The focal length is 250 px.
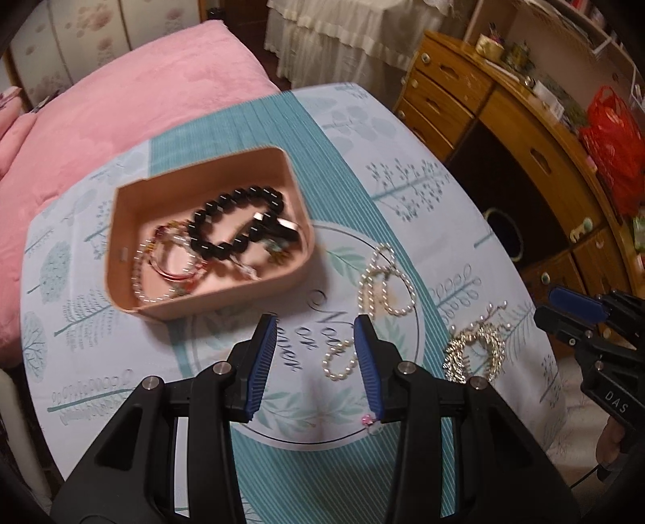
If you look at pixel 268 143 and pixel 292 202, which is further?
pixel 268 143

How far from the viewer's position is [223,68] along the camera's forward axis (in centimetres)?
69.7

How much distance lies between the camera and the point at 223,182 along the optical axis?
255 millimetres

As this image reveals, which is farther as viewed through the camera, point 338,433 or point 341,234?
point 341,234

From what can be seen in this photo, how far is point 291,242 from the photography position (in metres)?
0.236

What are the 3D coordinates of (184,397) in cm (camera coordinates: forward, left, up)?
(6.5, 4.5, -4.8)

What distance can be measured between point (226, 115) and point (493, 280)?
453 mm

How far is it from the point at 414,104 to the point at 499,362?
3.555 ft

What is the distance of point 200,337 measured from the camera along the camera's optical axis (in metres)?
0.201

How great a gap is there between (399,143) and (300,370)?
1.089 feet

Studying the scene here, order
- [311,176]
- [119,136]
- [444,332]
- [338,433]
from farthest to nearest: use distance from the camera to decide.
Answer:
1. [119,136]
2. [311,176]
3. [444,332]
4. [338,433]

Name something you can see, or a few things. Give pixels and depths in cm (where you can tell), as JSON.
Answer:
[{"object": "pink box", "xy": [121, 226], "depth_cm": 19.8}, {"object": "long pearl necklace", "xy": [383, 282]}, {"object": "black bead bracelet", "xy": [234, 222]}, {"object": "small pearl bracelet", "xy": [339, 359]}, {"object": "red bangle", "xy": [177, 266]}]

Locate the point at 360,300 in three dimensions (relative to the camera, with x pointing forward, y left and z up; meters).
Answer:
(0.229, -0.041, -0.042)

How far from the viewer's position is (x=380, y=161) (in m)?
0.310

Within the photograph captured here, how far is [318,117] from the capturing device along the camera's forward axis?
340 millimetres

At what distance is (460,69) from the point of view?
0.585 m

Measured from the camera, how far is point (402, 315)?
0.742 ft

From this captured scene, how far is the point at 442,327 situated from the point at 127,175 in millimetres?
453
